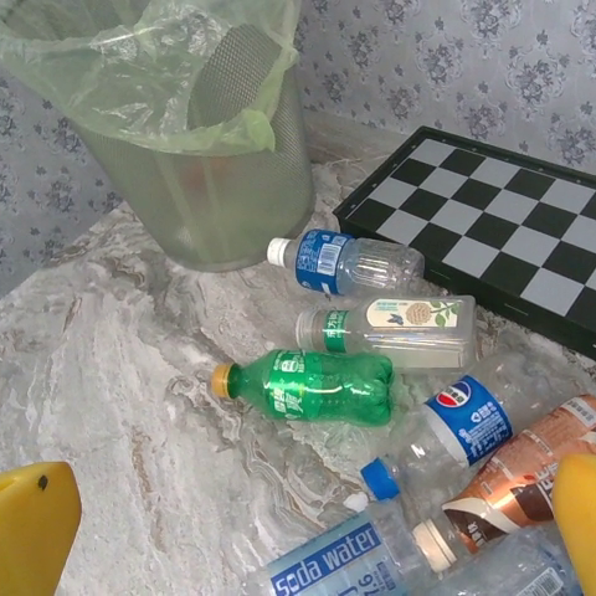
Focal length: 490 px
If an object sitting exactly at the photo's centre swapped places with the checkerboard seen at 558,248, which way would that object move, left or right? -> right
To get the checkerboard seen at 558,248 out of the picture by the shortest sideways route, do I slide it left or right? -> right
